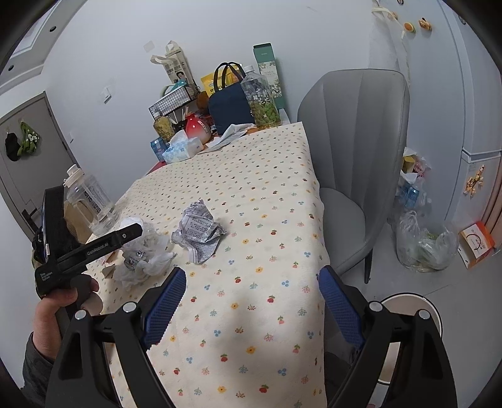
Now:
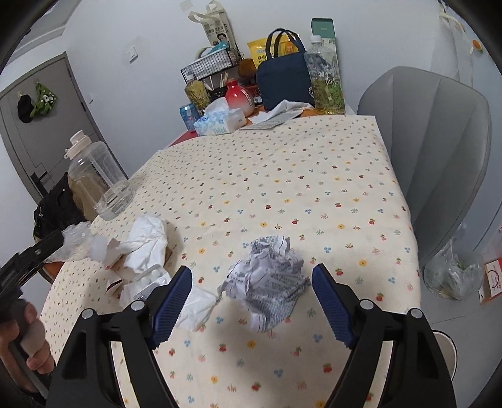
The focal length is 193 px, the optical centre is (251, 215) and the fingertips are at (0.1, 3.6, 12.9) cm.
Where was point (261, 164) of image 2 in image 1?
[209, 175]
